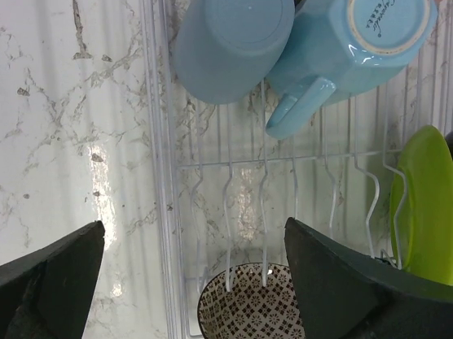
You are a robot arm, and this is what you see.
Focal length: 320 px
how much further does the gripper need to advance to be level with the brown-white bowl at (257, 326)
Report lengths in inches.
Roughly 0.4 inches ahead of the tips.
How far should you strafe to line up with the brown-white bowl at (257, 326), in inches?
Best guess: 2.3 inches to the right.
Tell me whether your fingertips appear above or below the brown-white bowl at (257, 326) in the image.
The fingertips appear above the brown-white bowl at (257, 326) in the image.
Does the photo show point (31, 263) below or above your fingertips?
In the photo, point (31, 263) is below the fingertips.
